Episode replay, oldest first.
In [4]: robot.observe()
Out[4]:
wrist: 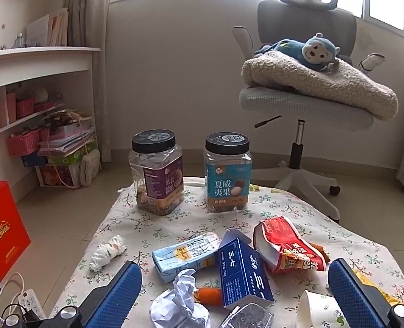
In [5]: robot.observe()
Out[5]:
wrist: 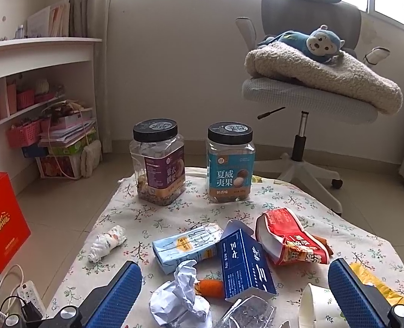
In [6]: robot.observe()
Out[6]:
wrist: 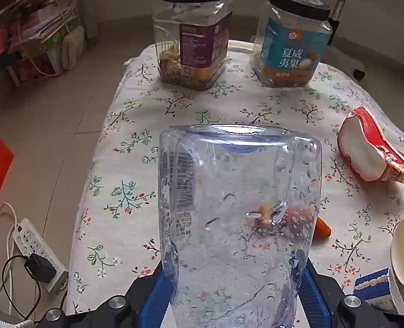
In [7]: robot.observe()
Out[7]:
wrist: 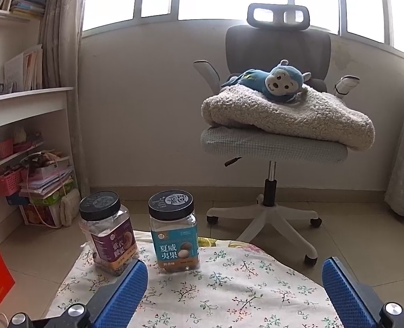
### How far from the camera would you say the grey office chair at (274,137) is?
about 66.2cm

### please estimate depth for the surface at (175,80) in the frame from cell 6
about 35.3cm

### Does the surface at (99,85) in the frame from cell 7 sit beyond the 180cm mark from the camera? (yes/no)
no

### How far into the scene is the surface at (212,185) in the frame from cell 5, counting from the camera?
about 49.4cm

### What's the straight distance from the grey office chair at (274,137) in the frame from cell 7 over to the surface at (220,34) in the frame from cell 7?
about 80.5cm

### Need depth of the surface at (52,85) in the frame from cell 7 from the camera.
about 113.2cm

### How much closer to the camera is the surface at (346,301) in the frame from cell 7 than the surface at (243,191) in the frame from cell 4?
42.7cm

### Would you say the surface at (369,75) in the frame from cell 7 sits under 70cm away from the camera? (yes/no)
no

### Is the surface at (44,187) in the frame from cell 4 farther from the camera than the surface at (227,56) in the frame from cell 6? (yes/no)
yes

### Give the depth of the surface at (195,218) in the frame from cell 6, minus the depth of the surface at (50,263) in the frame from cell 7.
-75.4cm

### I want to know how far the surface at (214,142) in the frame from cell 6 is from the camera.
about 8.9cm

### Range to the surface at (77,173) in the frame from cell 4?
about 117.4cm

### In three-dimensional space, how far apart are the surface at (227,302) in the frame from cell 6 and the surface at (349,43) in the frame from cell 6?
about 147.0cm

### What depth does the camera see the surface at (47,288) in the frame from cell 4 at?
about 56.5cm

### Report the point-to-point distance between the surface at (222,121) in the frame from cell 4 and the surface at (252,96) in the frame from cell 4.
about 63.8cm

